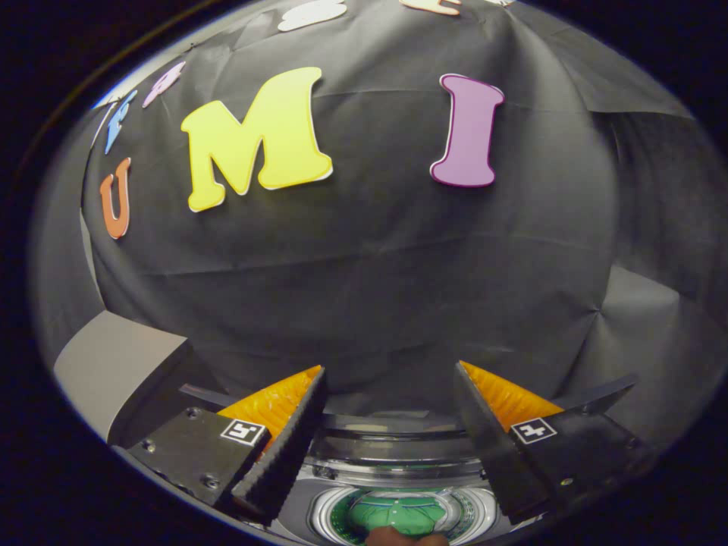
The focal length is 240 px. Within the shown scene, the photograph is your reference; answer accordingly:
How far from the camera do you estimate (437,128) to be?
0.36 metres

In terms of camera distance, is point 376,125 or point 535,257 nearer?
point 376,125

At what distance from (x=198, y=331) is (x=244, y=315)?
263 millimetres

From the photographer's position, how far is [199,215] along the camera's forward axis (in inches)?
18.33

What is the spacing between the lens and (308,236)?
471 millimetres

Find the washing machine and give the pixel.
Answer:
(387,466)

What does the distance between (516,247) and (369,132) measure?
39.9 centimetres

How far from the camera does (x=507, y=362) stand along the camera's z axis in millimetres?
552

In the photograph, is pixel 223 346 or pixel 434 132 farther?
pixel 223 346

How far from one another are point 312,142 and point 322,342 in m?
0.51

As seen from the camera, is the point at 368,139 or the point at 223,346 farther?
the point at 223,346

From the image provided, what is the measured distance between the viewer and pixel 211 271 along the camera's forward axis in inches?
21.03

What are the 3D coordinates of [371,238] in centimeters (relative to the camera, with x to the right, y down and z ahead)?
(1.3, -7.6, 46.8)

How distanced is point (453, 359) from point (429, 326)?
155 millimetres

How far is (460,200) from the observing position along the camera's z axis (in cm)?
42.8

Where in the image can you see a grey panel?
(110, 367)

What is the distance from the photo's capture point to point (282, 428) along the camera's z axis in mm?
76

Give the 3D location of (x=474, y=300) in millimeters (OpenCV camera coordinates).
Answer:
(249, 73, 513)

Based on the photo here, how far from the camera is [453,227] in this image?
45.1cm
